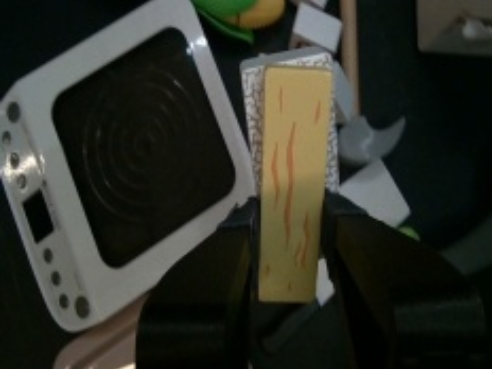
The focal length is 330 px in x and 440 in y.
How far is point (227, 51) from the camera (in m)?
0.314
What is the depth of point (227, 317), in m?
0.073
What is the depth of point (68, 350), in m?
0.269
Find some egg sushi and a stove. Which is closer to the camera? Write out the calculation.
Egg sushi: pixel (295, 181), depth ≈ 12.5 cm
Stove: pixel (124, 149), depth ≈ 27.0 cm
Comparison: 12.5 < 27.0
Closer: egg sushi
